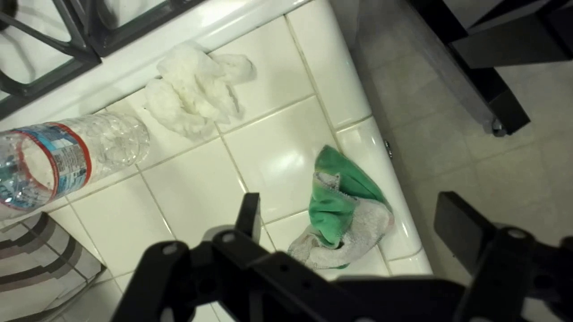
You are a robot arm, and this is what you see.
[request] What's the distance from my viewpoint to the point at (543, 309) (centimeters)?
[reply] 139.6 cm
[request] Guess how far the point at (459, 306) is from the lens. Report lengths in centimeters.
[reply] 7.6 cm
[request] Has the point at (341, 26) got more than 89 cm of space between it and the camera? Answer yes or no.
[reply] no
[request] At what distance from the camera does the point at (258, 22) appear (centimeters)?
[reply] 33.2 cm
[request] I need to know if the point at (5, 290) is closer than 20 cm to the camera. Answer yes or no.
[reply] no
